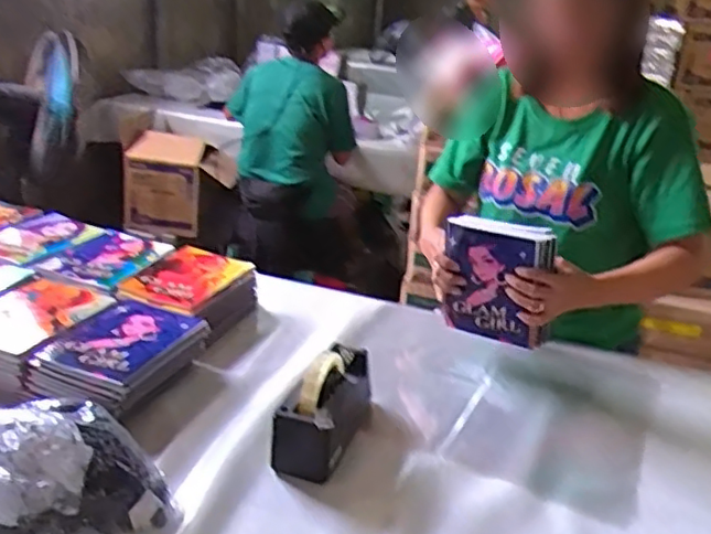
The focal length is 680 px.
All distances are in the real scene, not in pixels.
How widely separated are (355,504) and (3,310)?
59.7 centimetres

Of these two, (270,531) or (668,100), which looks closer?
(270,531)

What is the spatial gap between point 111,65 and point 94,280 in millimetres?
1556

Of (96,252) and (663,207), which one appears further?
(96,252)

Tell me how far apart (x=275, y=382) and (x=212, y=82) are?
1.969 m

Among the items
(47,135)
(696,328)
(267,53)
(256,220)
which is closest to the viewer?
(696,328)

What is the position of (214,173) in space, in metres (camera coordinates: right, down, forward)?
(-0.496, -0.328, 2.385)

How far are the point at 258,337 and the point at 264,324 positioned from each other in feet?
0.112

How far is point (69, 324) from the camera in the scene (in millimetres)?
1009

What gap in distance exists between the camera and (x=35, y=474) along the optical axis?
0.712 meters

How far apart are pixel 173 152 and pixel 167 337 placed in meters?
1.482

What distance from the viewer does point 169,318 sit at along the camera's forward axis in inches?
40.45

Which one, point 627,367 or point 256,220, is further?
point 256,220

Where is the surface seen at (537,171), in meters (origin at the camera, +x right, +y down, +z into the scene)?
(0.316, -0.166, 1.180)

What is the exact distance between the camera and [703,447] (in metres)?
0.970

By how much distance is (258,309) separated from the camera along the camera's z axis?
120.9 centimetres

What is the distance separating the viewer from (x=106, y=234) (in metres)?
1.262

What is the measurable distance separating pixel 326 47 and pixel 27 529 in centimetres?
180.0

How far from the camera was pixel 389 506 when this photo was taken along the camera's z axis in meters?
0.813

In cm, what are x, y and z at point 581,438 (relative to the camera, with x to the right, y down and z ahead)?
(32.4, 24.6, 97.3)

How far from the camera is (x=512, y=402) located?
1036mm

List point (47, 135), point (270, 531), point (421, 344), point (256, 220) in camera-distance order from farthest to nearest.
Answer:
point (256, 220)
point (47, 135)
point (421, 344)
point (270, 531)

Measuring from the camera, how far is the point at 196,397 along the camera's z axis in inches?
39.41
